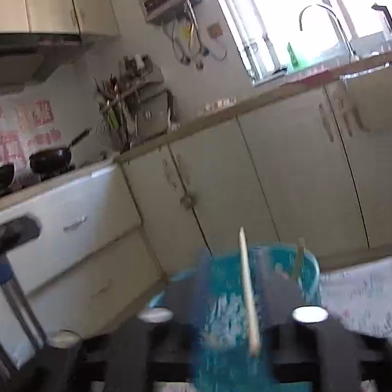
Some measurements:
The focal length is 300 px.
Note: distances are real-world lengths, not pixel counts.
How far is it from the point at 152,15 over to the point at 98,372? Roughly is fine. Write numbers in words.
=> One hundred ninety-one centimetres
How far is it from the point at 137,249 over to the point at 247,139? Roughly is fine. Write numbers in words.
=> Eighty-two centimetres
How far is it from the point at 351,47 over to the point at 300,43? Roughly is fine. Write numbers in words.
=> Thirty-three centimetres
